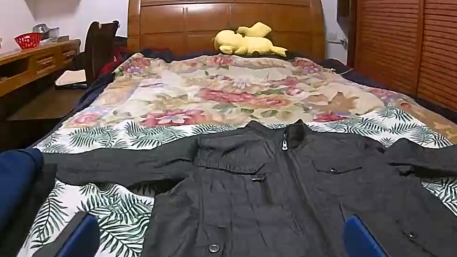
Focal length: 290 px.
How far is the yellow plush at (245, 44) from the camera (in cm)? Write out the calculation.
Actual span ≈ 48.2 cm
Edges: (213, 40), (285, 49)
Span in pixels = sqrt((285 - 213)^2 + (49 - 40)^2) = 73 px
Distance = focal length * actual span / span in pixels = 290 * 48.2 / 73 = 191.5 cm
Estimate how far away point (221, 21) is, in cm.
201.5
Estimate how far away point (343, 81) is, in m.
1.413
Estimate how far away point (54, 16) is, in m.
1.987
